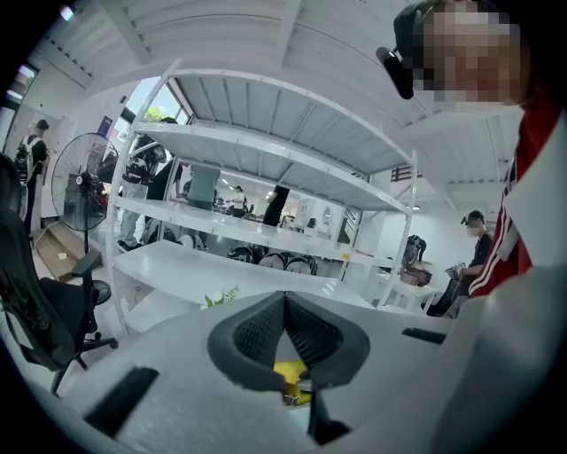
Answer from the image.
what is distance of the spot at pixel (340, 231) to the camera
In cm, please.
That's 381.4 cm.
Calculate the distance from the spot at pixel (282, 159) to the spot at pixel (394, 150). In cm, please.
That's roughly 86.6 cm.
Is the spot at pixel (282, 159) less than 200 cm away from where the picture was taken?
yes
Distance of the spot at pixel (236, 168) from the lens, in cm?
I'd say 108.5 cm.
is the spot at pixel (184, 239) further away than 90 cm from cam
yes
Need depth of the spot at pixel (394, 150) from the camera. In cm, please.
About 74.7 cm.
